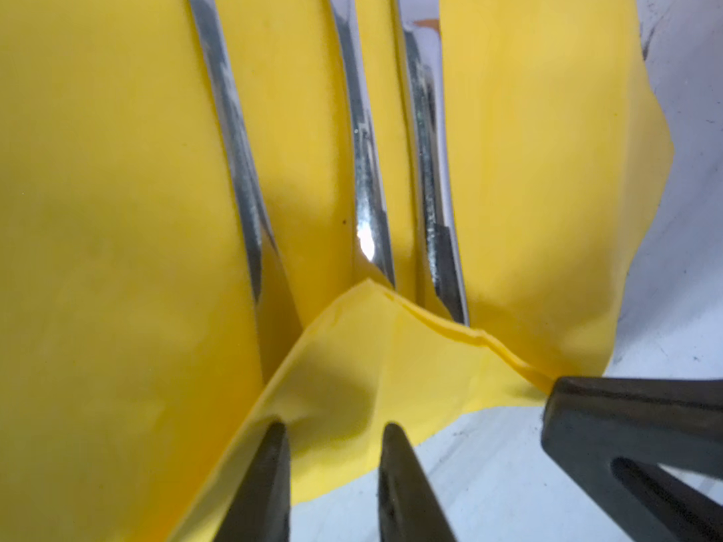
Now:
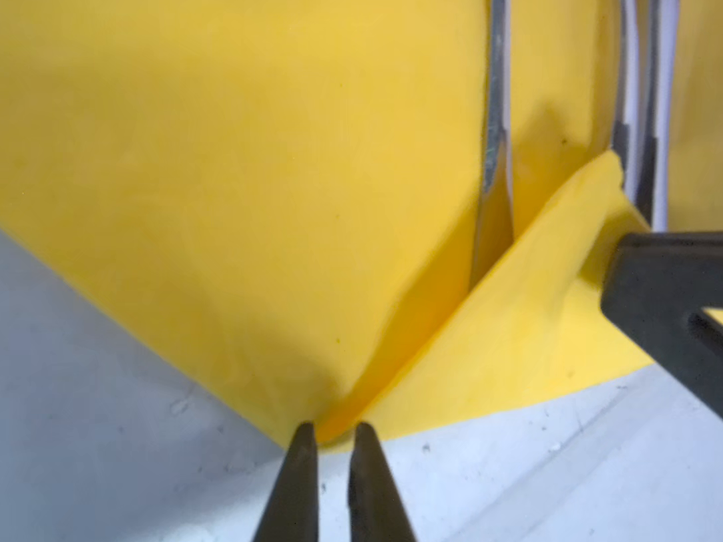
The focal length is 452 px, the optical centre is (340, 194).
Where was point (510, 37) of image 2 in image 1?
[252, 135]
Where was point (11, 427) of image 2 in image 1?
out of view
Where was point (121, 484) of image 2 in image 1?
out of view
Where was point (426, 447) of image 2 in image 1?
out of view
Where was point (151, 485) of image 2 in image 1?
out of view
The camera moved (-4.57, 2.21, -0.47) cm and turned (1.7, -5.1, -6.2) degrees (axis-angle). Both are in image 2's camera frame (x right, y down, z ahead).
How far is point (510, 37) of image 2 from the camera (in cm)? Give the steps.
Match in image 1: (252, 135)
Lens distortion: small, but non-square pixels can throw off triangulation
Estimated depth ≈ 9.9 cm
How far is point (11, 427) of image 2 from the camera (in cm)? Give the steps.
Match in image 1: out of view, so can't triangulate
Estimated depth ≈ 8.2 cm
